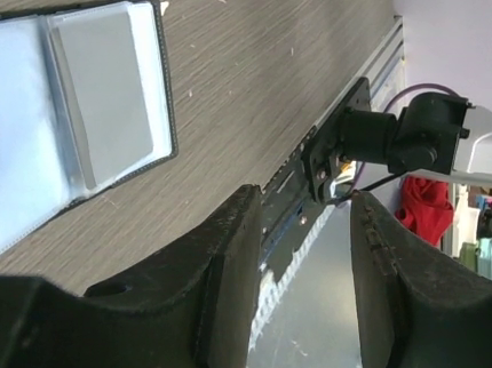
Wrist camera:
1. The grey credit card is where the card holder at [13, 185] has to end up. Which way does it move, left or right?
Right
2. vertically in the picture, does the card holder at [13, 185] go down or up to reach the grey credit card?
Up
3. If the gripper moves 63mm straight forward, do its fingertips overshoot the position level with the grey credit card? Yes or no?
No
